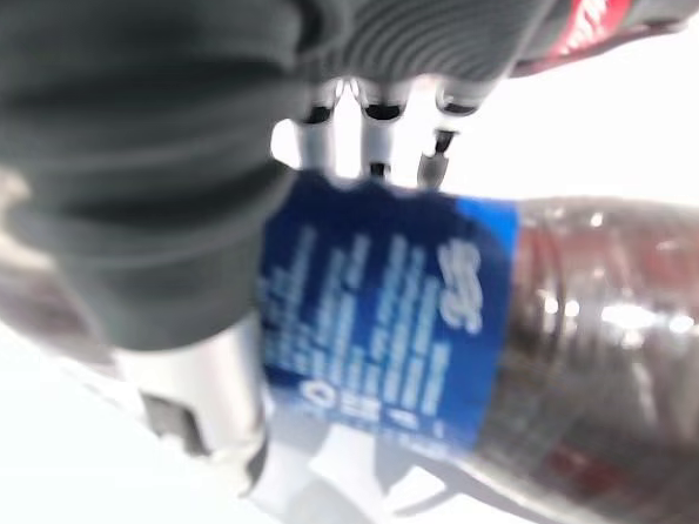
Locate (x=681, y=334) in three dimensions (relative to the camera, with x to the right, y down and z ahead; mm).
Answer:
(62, 14, 73)

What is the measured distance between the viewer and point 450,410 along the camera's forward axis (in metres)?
0.081

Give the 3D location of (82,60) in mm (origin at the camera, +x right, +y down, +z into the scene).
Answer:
(-28, -21, 38)

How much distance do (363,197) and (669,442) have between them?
76mm

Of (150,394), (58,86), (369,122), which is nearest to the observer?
(58,86)

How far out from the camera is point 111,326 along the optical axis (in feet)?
0.197

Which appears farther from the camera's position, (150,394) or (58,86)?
(150,394)

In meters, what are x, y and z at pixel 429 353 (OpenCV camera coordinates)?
(0.017, 0.020, 0.079)

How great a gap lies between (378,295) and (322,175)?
0.034 metres

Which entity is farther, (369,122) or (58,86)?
(369,122)

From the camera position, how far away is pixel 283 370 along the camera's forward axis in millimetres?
85

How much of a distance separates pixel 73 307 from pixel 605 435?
4.77 inches

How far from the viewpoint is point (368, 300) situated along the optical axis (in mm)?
79

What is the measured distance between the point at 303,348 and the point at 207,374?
2.1 cm

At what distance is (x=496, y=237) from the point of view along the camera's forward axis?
8.4 centimetres

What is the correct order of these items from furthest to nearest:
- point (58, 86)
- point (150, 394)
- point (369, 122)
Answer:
point (369, 122)
point (150, 394)
point (58, 86)

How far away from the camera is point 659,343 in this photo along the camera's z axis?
7.5cm

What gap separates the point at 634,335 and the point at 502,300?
25mm

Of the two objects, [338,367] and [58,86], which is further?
[338,367]

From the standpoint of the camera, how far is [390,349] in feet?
0.259

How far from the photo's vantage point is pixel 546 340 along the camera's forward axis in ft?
0.266

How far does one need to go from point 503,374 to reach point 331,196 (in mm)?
54

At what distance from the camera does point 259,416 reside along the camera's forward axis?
0.082 meters
